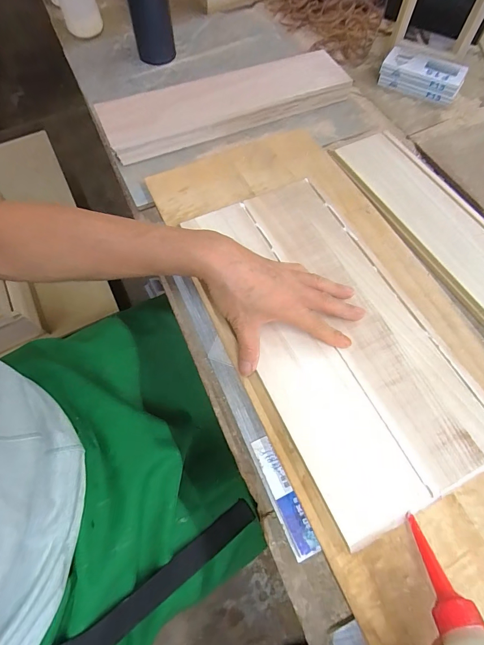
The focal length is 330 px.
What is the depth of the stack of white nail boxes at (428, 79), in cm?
53.9
